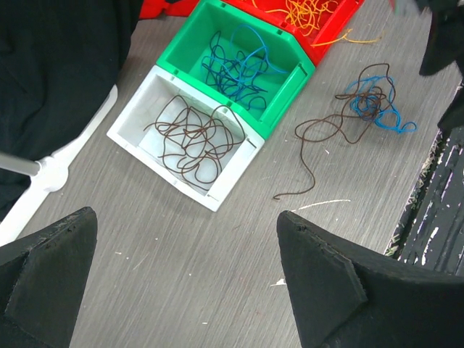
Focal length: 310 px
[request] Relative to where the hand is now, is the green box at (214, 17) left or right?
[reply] right
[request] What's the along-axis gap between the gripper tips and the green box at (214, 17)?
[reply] about 0.381 m
